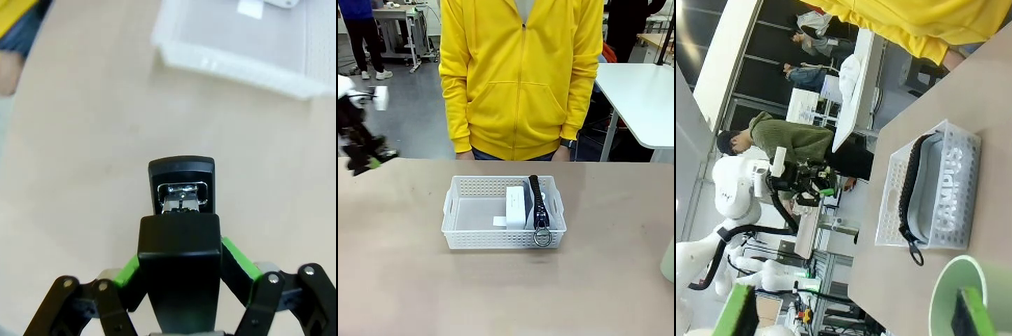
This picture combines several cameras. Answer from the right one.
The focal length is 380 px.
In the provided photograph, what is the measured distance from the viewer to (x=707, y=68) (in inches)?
221.51

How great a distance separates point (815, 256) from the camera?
2.55 metres

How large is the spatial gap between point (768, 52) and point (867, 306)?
567.9cm

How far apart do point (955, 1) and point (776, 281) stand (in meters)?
2.17

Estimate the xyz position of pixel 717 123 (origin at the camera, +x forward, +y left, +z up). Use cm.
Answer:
(563.8, 196.4, 70.8)

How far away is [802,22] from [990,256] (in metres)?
5.97

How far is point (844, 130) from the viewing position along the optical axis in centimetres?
212.6

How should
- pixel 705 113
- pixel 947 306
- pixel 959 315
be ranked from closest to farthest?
pixel 959 315 → pixel 947 306 → pixel 705 113

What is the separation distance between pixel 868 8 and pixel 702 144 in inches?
198.89

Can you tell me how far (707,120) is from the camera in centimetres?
546.1

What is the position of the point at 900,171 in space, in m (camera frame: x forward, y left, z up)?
(0.847, -0.127, -0.007)

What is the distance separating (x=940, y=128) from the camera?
61.8 centimetres

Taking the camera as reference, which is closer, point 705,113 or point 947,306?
point 947,306

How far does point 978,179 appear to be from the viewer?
1.956 feet

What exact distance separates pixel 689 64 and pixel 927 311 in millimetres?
5765

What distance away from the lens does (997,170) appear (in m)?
0.55

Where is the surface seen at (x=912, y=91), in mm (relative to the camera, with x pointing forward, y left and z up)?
(2968, -556, 623)

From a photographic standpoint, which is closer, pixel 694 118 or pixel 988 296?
pixel 988 296

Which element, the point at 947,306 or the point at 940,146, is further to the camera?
the point at 940,146

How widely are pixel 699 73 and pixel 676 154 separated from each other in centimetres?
187.2

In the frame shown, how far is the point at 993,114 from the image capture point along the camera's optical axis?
589 mm

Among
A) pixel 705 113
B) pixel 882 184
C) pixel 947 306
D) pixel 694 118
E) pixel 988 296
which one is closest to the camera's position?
pixel 988 296

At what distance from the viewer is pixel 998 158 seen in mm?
546
